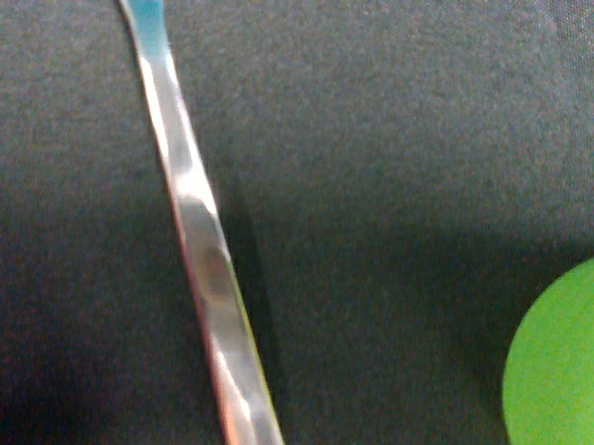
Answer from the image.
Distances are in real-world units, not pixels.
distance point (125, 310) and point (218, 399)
3 centimetres

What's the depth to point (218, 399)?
12 centimetres

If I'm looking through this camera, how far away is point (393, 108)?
12 centimetres

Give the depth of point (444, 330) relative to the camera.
12 centimetres

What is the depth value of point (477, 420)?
12 centimetres

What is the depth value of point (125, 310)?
12 centimetres

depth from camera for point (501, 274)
12 centimetres

